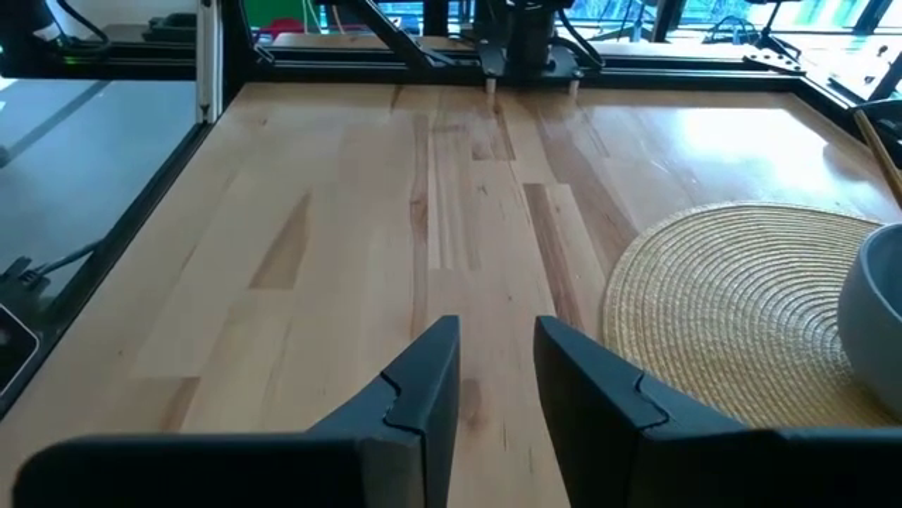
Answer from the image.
Q: how much do we shift the wrist sideways to center the fingers on the blue bowl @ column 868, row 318
Use cm. Use a full sentence.
A: The arm's lateral step to align the jaws with the blue bowl is 20.9cm to the right.
Q: Where does the round woven placemat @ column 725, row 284 sit, left or right, with respect to the gripper? Use a full sentence.
A: For alignment with the round woven placemat, the direction of travel is right.
Q: how far in front of the tool tip is the blue bowl, along the approach
Use cm. Use a full sentence.
A: Depth-wise, along the approach, the blue bowl lies in front of the fingers by 12.1cm.
Q: How far in front of the end effector tip, along its axis, is the round woven placemat? Use cm. Use a full sentence.
A: The fingertips would draw level with the round woven placemat after a forward move of 21.5cm.
